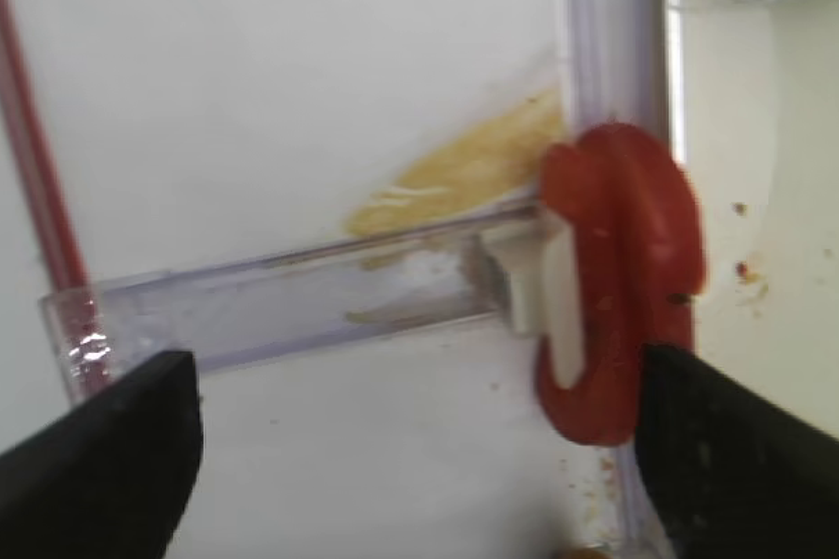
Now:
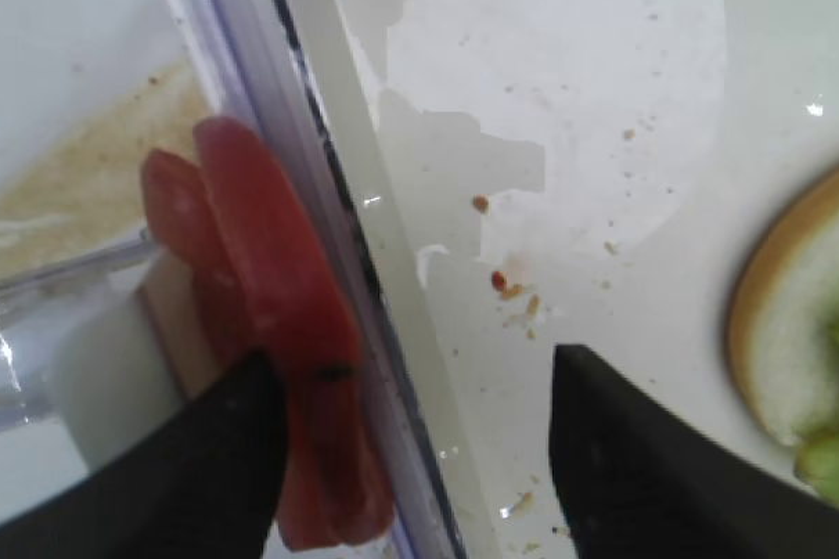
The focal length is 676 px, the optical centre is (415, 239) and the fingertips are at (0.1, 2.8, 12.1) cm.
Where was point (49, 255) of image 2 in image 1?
[427, 216]
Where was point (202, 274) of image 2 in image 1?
[583, 230]
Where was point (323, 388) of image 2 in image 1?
[669, 307]
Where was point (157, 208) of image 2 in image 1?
[552, 183]
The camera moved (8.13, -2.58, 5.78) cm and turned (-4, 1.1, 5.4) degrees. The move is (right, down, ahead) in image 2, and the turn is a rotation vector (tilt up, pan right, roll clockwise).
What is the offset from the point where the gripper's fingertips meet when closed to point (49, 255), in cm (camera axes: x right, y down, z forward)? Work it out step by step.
In image 1: (427, 216)
Lens distortion: small
Without the rotation = (427, 216) rotated by (4, -1.1, -5.4) degrees = (410, 168)
Disparity in x = 410 - 49 = 361 px
Pixels from centre = 410 - 415 = -5 px
Depth = (focal length × move right - pixels from centre × move ahead) / disparity = (676 × 8.13 - (-5) × 5.78) / 361 = (5495.88 - (-28.9)) / 361 = 5524.78 / 361 = 15.3 cm
Right of the camera = (x - centre x) × depth / focal length = (49 - 415) × 15.3 / 676 = -8.3 cm
Down from the camera = (y - centre y) × depth / focal length = (255 - 239) × 15.3 / 676 = 0.4 cm
From the fingertips = (right, down, depth) - fingertips = (-8.3, 0.4, 15.3) - (0.1, 2.8, 12.1) = (-8.4, -2.4, 3.2) cm
Between the fingers? no
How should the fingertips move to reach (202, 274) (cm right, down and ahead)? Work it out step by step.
In image 1: (583, 230)
Lens distortion: small
Without the rotation = (583, 230) rotated by (4, -1.1, -5.4) degrees = (566, 168)
Disparity in x = 566 - 202 = 364 px
Pixels from centre = 566 - 415 = 151 px
Depth = (focal length × move right - pixels from centre × move ahead) / disparity = (676 × 8.13 - 151 × 5.78) / 364 = (5495.88 - 872.78) / 364 = 4623.1 / 364 = 12.7 cm
Right of the camera = (x - centre x) × depth / focal length = (202 - 415) × 12.7 / 676 = -4.0 cm
Down from the camera = (y - centre y) × depth / focal length = (274 - 239) × 12.7 / 676 = 0.7 cm
From the fingertips = (right, down, depth) - fingertips = (-4.0, 0.7, 12.7) - (0.1, 2.8, 12.1) = (-4.1, -2.1, 0.6) cm
Between the fingers? maybe
